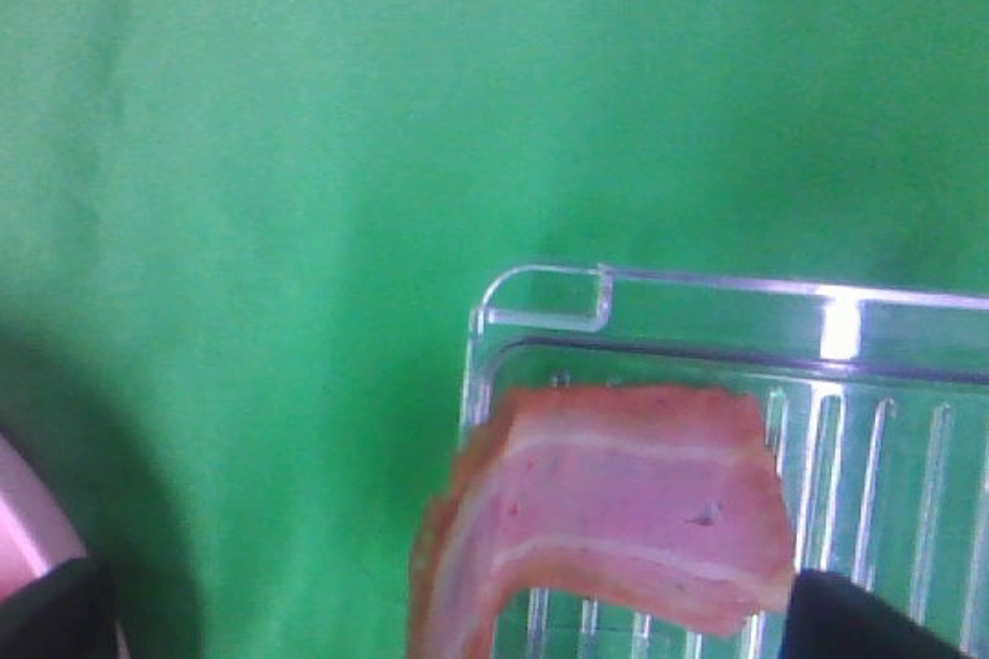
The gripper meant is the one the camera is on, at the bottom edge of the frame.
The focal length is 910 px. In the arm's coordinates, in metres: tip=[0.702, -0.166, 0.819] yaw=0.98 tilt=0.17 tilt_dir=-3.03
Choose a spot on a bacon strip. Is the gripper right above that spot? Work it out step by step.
Bacon strip: pixel (603, 518)
Spot straight below the gripper: (466, 569)
Error right in the image ≈ 0.024 m
Error up in the image ≈ -0.011 m, ignoring height (the point only appears above the landing spot because of the viewpoint)
Image right, in the arm's axes = (cos(yaw), sin(yaw)) = (cos(0.98), sin(0.98)) = (0.557, 0.830)
Image up, in the arm's axes = (-sin(yaw), cos(yaw)) = (-0.830, 0.557)
Move = error right × image right + error up × image up = 0.024 × (0.557, 0.830) + (-0.011) × (-0.830, 0.557) = (0.022, 0.014) m
Target = tip + move = (0.702, -0.166) + (0.022, 0.014) = (0.724, -0.152) m
Distance to move = √(0.022² + 0.014²) = 0.026 m
Lined up (within 0.02 m)? 0.026 ≥ 0.02, so no
